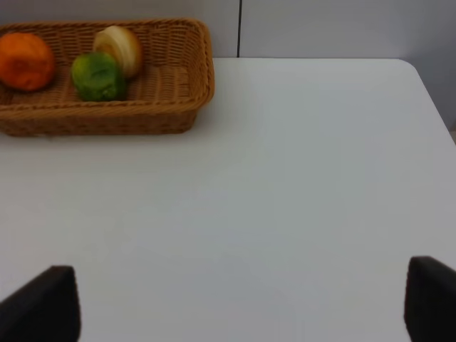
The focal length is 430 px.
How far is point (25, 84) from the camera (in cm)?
55.6
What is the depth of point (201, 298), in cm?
40.1
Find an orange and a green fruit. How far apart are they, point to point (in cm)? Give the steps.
Orange: pixel (27, 62), depth ≈ 53.8 cm
Green fruit: pixel (98, 81), depth ≈ 52.2 cm
Gap in the image plane ≈ 9.6 cm
Depth gap = 53.8 - 52.2 = 1.6 cm
Straight-line distance = √(gap in the image plane² + depth gap²) = √(9.6² + 1.6²) = 9.7 cm
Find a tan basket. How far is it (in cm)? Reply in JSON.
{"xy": [173, 85], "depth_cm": 61.1}
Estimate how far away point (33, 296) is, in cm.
9.8
